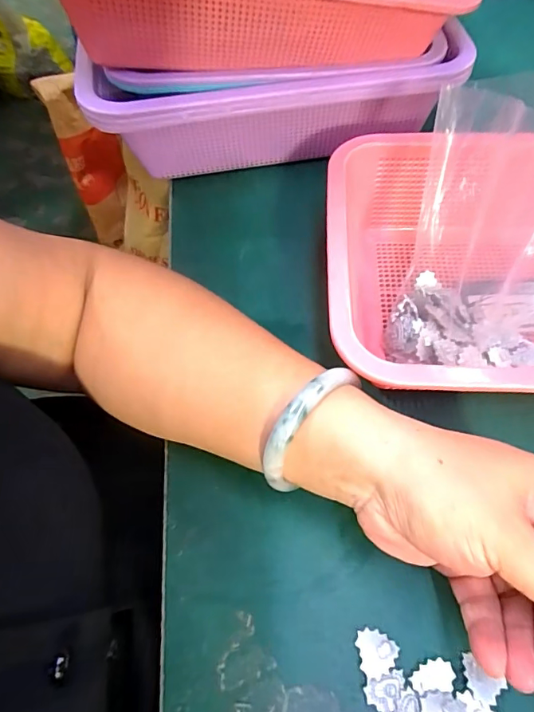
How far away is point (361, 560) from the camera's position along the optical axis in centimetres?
25.8

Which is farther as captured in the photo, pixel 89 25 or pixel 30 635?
pixel 89 25

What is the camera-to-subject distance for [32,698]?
0.562 feet

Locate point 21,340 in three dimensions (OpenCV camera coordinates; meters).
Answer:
(-0.123, -0.011, 0.244)

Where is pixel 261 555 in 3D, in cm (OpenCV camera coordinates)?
(-0.2, 10.6, 26.6)

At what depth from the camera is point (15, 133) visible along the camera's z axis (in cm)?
162.9

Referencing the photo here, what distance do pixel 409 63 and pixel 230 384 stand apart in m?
0.277

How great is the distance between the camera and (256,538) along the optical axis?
0.270m

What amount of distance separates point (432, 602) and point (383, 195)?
10.52 inches

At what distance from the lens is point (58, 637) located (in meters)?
0.184

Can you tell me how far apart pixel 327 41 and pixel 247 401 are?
26.8 cm

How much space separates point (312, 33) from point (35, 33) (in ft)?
5.799

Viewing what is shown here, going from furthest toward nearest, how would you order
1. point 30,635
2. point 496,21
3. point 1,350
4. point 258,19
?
point 496,21 → point 258,19 → point 1,350 → point 30,635

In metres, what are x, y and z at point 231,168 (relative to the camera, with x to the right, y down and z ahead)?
(-0.029, -0.167, 0.395)

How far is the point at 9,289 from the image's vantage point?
0.230m

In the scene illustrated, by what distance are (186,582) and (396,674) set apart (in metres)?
0.113

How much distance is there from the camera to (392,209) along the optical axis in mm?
346

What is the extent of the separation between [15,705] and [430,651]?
0.579ft

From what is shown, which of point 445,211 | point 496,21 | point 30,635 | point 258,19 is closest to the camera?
point 30,635

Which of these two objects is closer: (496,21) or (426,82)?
(426,82)

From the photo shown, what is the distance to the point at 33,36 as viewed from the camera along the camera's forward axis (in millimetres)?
1573

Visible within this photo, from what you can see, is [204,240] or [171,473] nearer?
[171,473]

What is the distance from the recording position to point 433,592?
0.803 ft
